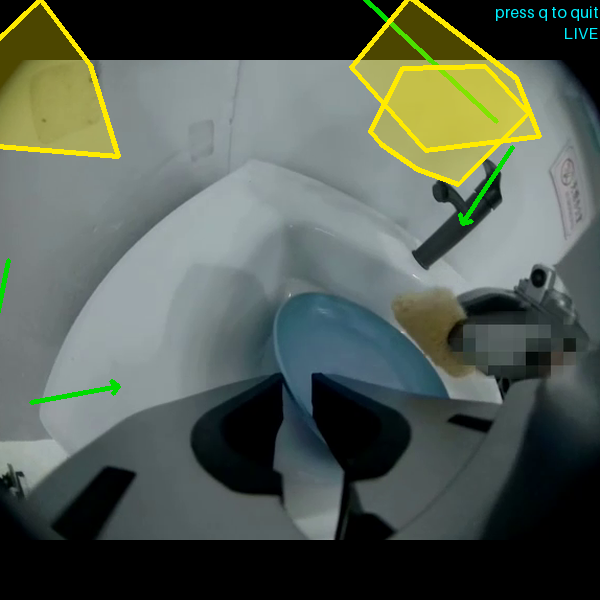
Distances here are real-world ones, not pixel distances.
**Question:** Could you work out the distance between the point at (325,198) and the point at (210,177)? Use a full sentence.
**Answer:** In the real scene, the point at (325,198) and the point at (210,177) are separated by 19.9 cm, point to point.

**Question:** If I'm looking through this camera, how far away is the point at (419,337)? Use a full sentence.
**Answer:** As far as I can tell, the point at (419,337) is 10.4 cm from the camera.

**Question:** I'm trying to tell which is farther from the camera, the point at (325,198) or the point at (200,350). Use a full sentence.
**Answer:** When the point at (325,198) and the point at (200,350) are compared by camera distance, the farther is the point at (325,198).

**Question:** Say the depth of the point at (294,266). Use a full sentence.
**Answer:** The point at (294,266) is at a depth of 23.3 cm.

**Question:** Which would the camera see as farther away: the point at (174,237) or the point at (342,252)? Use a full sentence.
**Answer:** Of the point at (174,237) and the point at (342,252), the one with the larger depth is the point at (342,252).

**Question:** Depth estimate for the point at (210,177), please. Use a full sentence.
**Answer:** The range from the camera to the point at (210,177) is 20.4 cm.

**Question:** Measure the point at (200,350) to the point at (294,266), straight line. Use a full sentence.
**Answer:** The point at (200,350) and the point at (294,266) are 17.6 cm apart.

